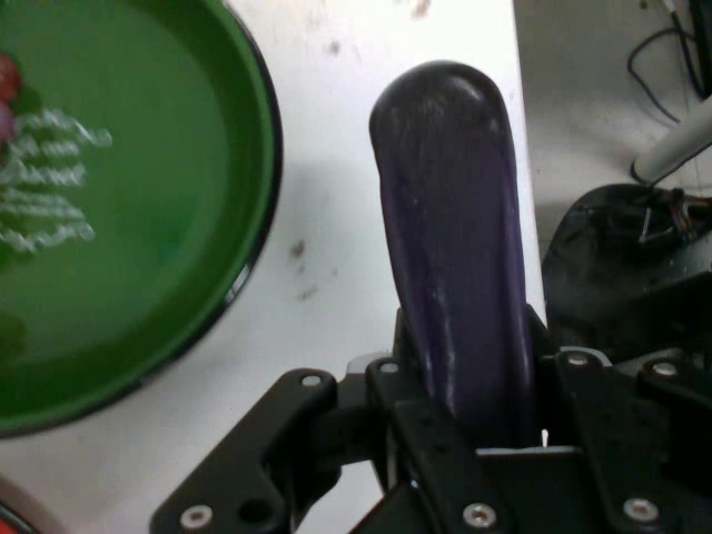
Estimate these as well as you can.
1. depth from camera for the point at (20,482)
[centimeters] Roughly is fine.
Roughly 27 cm.
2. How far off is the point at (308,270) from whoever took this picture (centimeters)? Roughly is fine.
Roughly 29 cm.
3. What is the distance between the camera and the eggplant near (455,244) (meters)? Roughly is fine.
Roughly 0.15 m.
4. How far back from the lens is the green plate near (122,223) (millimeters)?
Roughly 290 mm.
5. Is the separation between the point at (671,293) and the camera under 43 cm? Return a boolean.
False
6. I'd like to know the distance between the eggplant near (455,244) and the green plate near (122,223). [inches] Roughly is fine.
Roughly 7 in.
